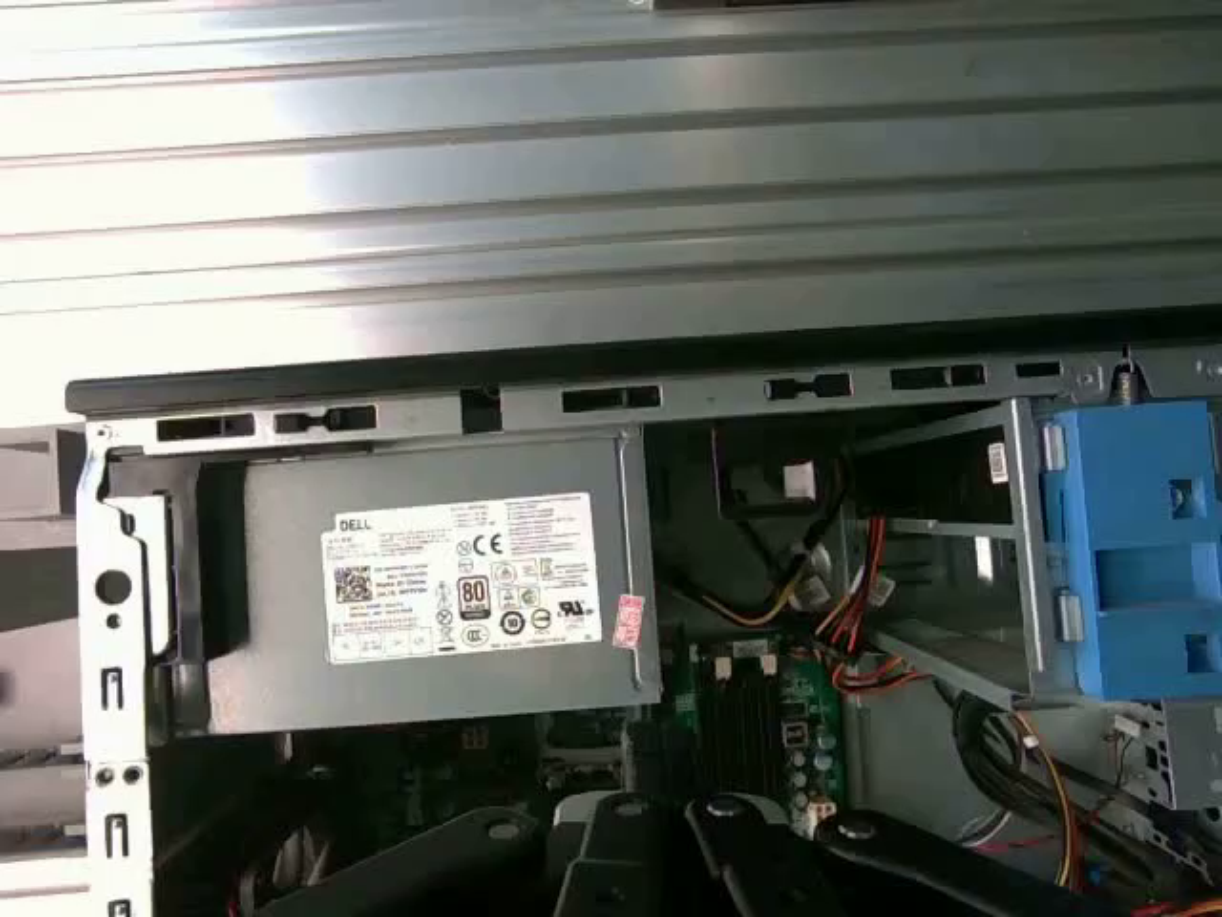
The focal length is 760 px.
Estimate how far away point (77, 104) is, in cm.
38.1
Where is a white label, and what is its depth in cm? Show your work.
Pixel: (493, 574)
Opposite edges: (327, 589), (595, 567)
Apparent span = sqrt((595 - 327)**2 + (589 - 567)**2) = 269 px
Real span ~ 7.6 cm
Distance from the camera = focal length * real span / apparent span = 760 * 7.6 / 269 = 21.5 cm
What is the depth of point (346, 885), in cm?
9.0
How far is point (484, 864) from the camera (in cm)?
9.6
